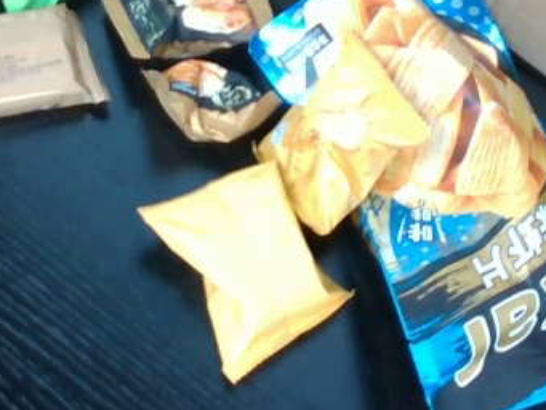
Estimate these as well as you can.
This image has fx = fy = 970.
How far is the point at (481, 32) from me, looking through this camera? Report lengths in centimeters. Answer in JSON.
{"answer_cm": 53.2}
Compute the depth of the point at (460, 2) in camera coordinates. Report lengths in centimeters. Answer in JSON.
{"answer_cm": 53.4}
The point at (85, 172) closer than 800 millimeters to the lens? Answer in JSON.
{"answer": true}
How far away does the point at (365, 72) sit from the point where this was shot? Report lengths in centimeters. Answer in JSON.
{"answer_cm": 45.7}
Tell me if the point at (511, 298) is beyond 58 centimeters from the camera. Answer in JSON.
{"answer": false}
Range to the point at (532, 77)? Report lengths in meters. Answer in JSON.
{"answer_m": 0.559}
